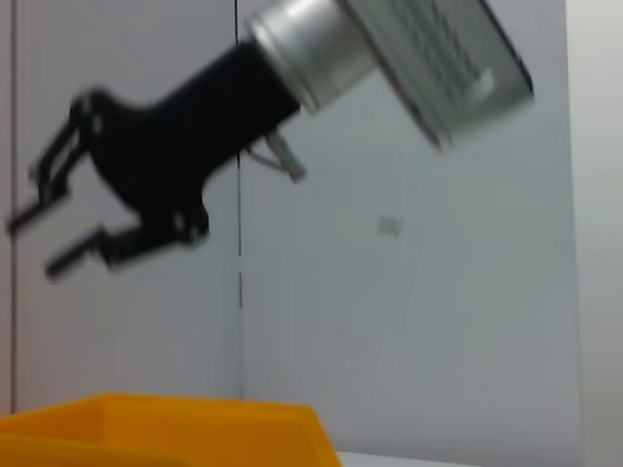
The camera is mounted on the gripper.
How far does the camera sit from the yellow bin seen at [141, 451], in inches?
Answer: The yellow bin seen at [141, 451] sits about 15.7 in away.
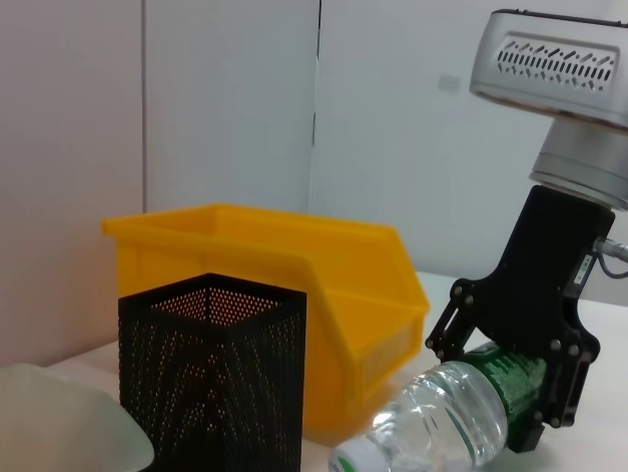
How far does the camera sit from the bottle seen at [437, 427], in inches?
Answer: The bottle seen at [437, 427] sits about 12.0 in away.
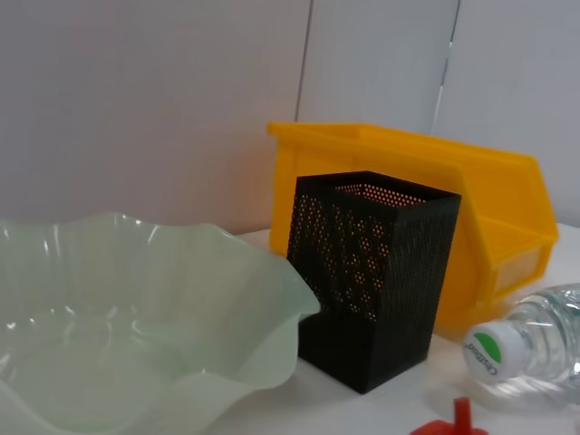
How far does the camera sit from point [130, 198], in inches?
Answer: Point [130, 198] sits about 17.6 in away.
